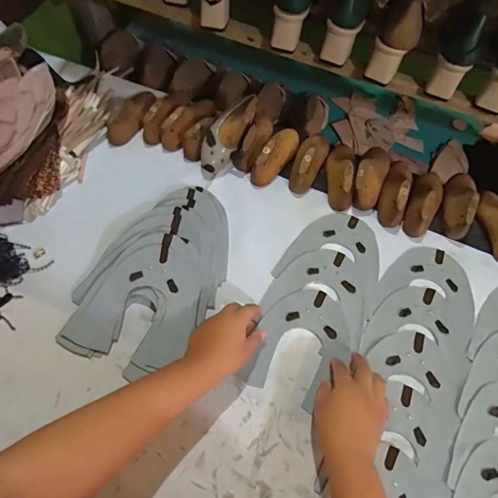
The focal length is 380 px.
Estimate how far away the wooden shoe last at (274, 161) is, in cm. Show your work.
Edge pixels: (296, 130), (251, 183)
Actual size ≈ 12.1 cm
Size in pixels = sqrt((296 - 251)^2 + (183 - 130)^2) = 70 px
Distance from the camera = focal length * actual size / size in pixels = 380 * 12.1 / 70 = 65.7 cm
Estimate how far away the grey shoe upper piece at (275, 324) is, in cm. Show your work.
Edge pixels: (307, 289), (261, 388)
Actual size ≈ 15.5 cm
Size in pixels = sqrt((307 - 261)^2 + (388 - 289)^2) = 109 px
Distance from the camera = focal length * actual size / size in pixels = 380 * 15.5 / 109 = 54.0 cm
